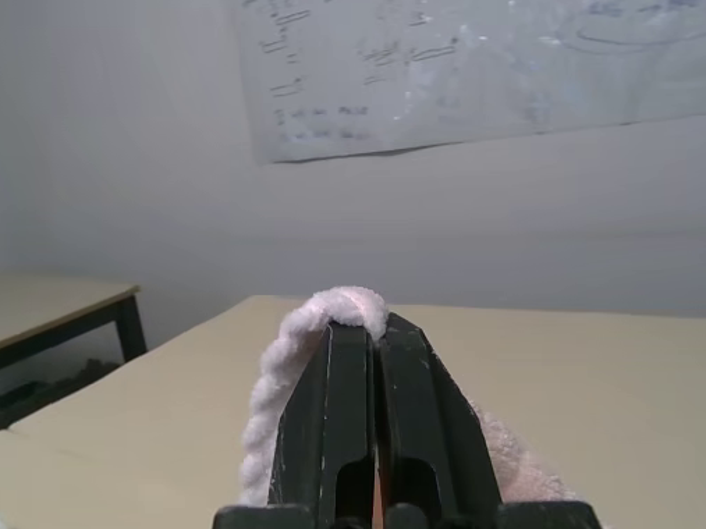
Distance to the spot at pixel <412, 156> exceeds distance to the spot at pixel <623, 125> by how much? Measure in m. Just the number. 0.19
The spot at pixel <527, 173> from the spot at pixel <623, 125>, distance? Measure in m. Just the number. 0.19
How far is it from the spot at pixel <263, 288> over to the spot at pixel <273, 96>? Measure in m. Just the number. 0.53
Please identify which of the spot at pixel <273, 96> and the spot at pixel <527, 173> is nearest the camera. spot at pixel <527, 173>
